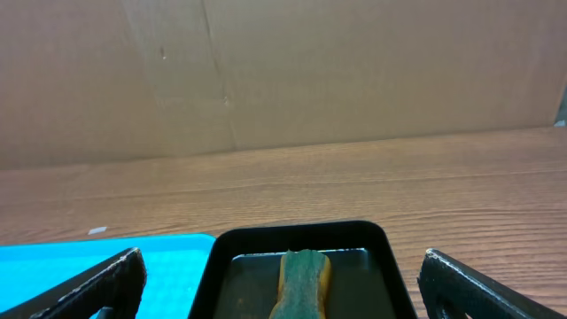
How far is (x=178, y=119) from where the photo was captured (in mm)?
640

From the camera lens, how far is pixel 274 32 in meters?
0.543

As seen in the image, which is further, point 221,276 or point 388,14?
point 388,14

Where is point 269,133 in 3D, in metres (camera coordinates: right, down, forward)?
(-0.025, -0.056, 0.644)

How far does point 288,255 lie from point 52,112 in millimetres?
663

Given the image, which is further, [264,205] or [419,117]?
[419,117]

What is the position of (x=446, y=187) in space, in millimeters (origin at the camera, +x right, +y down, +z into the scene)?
(252, 44, 433)

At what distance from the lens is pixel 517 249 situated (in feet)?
1.028

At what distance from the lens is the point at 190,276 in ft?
1.109

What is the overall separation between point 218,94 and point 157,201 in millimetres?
250

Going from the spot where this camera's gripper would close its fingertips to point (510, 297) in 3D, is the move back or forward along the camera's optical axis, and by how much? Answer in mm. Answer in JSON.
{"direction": "back", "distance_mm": 33}

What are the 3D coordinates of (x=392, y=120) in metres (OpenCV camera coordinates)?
(0.239, -0.080, 0.612)

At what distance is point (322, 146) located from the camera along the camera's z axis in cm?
62.6

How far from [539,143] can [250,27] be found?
0.573 m

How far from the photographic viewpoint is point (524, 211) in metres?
0.365

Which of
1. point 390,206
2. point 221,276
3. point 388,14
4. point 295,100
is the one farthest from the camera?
point 295,100

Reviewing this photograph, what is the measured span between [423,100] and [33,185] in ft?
2.833

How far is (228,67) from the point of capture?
0.579 meters

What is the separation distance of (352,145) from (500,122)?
316 mm

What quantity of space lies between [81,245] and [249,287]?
264 millimetres

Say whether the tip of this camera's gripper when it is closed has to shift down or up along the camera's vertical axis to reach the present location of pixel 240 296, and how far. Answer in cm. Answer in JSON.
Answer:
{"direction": "down", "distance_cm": 11.1}

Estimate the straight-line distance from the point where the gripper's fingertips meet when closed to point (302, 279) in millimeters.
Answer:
204

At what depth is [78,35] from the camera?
566mm

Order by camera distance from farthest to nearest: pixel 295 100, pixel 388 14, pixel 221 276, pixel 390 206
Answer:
pixel 295 100
pixel 388 14
pixel 390 206
pixel 221 276

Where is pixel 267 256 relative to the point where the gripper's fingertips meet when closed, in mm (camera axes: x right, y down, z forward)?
(-16, 84, 254)

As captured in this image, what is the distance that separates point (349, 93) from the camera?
1.934 ft

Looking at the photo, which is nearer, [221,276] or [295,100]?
[221,276]
